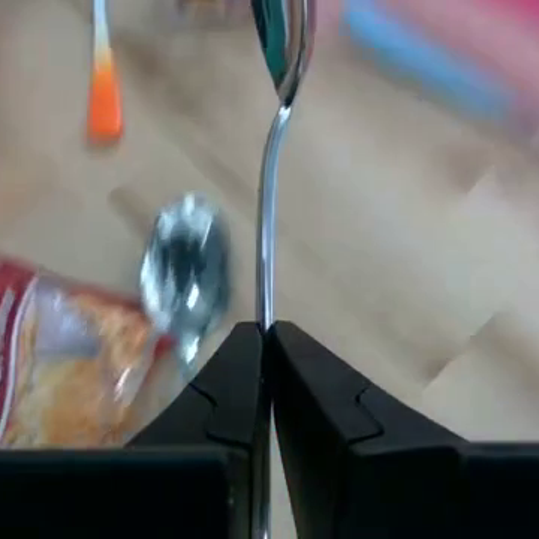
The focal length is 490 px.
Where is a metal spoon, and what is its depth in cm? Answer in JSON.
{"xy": [186, 282], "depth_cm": 19.8}
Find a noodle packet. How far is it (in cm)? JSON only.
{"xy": [2, 354], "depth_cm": 17.2}
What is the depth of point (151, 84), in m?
0.238
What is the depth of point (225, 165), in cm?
22.7
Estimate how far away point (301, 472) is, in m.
0.086
